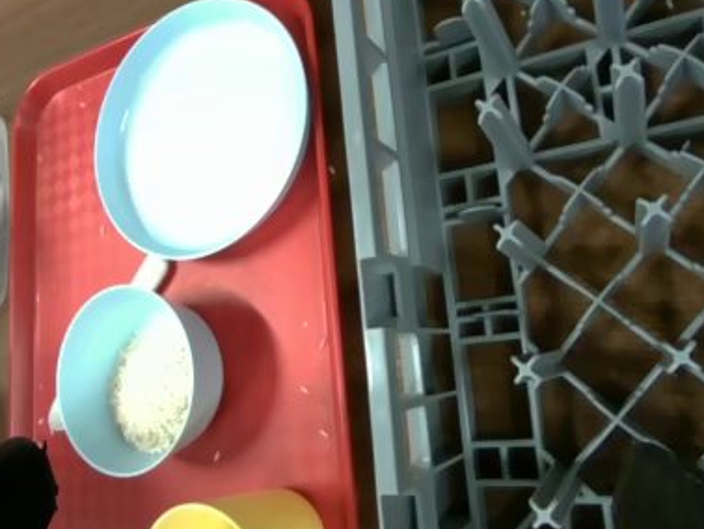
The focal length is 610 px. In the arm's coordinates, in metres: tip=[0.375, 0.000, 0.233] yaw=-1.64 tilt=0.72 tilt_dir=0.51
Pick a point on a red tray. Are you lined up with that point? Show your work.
Red tray: pixel (259, 289)
Spot straight below the gripper: (533, 385)
Error right in the picture ≈ -0.172 m
Error up in the picture ≈ 0.054 m
Picture right, in the arm's axes = (cos(yaw), sin(yaw)) = (cos(-1.64), sin(-1.64)) = (-0.069, -0.998)
Picture up, in the arm's axes = (-sin(yaw), cos(yaw)) = (0.998, -0.069)
Move = error right × picture right + error up × picture up = -0.172 × (-0.069, -0.998) + 0.054 × (0.998, -0.069) = (0.066, 0.168) m
Target = tip + move = (0.375, 0.000) + (0.066, 0.168) = (0.441, 0.168) m
Length of the move = √(0.066² + 0.168²) = 0.180 m
Lined up (within 0.02 m)? 0.180 ≥ 0.02, so no
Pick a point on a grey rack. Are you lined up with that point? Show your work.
Grey rack: pixel (669, 36)
Spot straight below the gripper: (533, 385)
Error right in the picture ≈ 0.071 m
Error up in the picture ≈ 0.168 m
Picture right, in the arm's axes = (cos(yaw), sin(yaw)) = (cos(-1.64), sin(-1.64)) = (-0.069, -0.998)
Picture up, in the arm's axes = (-sin(yaw), cos(yaw)) = (0.998, -0.069)
Move = error right × picture right + error up × picture up = 0.071 × (-0.069, -0.998) + 0.168 × (0.998, -0.069) = (0.163, -0.082) m
Target = tip + move = (0.375, 0.000) + (0.163, -0.082) = (0.538, -0.082) m
Length of the move = √(0.163² + (-0.082)²) = 0.182 m
Lined up (within 0.02 m)? 0.182 ≥ 0.02, so no
